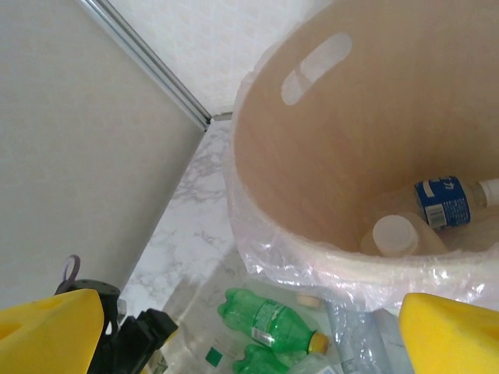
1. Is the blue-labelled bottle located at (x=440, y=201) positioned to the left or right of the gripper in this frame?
right
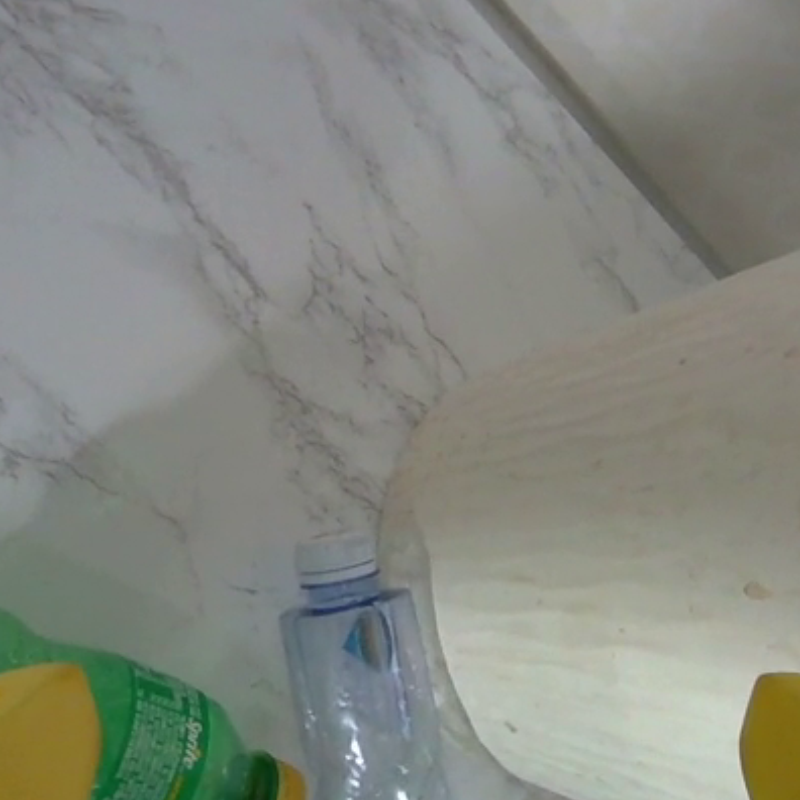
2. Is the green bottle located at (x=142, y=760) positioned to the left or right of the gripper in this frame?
left
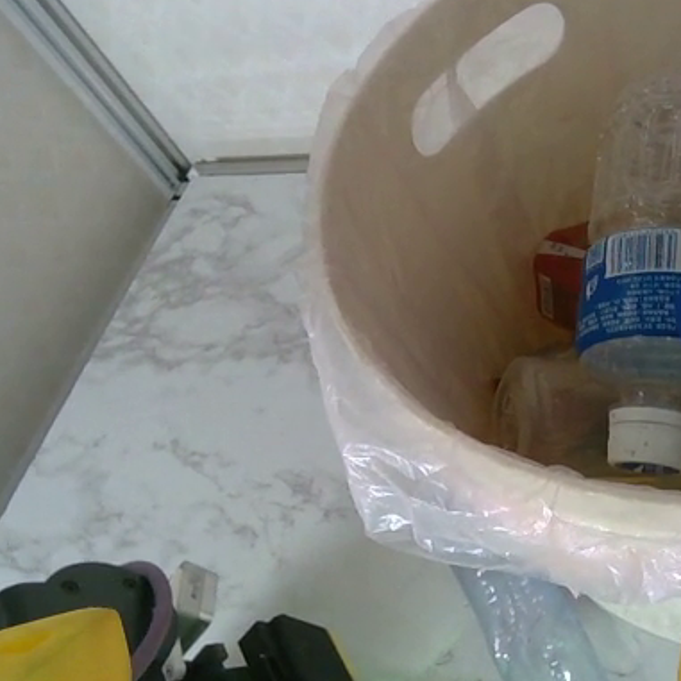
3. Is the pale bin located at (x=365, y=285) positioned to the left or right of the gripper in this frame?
left
